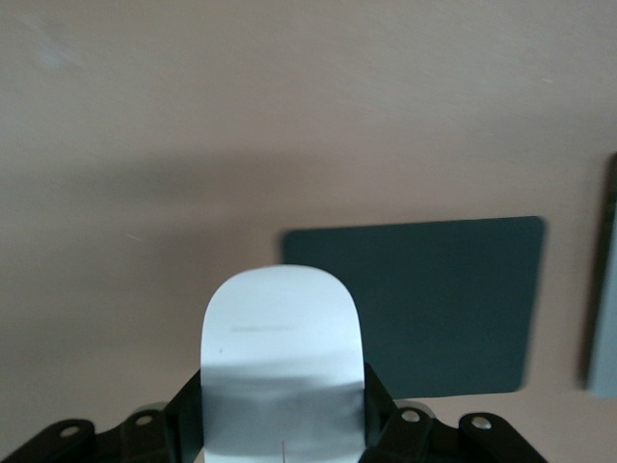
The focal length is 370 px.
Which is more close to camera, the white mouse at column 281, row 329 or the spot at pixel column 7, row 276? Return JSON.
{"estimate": "white mouse at column 281, row 329"}
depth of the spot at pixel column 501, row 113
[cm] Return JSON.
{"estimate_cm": 25}
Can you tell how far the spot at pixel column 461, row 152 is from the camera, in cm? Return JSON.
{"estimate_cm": 26}
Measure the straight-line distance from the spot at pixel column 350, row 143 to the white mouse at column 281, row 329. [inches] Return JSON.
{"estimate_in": 6}
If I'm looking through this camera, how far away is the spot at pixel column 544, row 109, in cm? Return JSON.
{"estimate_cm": 25}
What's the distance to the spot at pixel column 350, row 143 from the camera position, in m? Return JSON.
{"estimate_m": 0.26}
